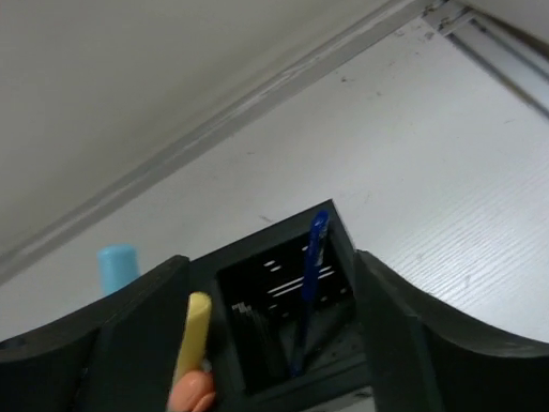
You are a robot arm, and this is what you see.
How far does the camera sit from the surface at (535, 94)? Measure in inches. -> 15.3
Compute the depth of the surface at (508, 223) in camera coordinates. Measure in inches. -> 13.4
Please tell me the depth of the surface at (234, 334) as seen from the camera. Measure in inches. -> 9.7
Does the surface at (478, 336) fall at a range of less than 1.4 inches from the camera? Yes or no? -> No.
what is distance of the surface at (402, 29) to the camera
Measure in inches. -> 18.1
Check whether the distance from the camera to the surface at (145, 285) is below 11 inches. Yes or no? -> Yes.
